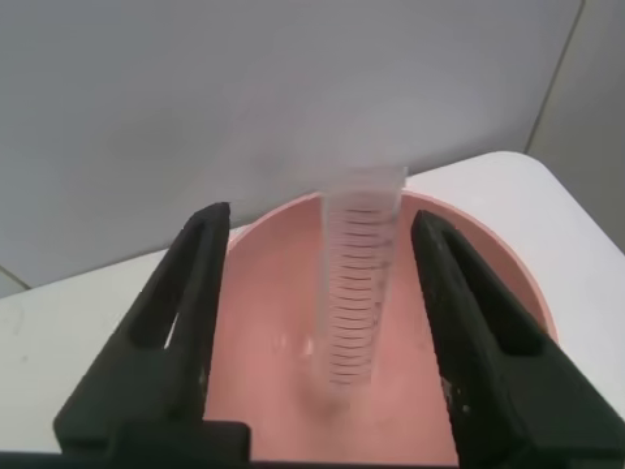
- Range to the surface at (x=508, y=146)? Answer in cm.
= 33.3
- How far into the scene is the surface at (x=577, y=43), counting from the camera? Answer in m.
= 0.275
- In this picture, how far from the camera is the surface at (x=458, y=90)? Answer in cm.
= 27.5
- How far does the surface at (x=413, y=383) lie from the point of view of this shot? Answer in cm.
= 21.3
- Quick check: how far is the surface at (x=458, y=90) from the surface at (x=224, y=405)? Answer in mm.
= 231
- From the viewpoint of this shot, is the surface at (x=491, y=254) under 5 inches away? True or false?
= false
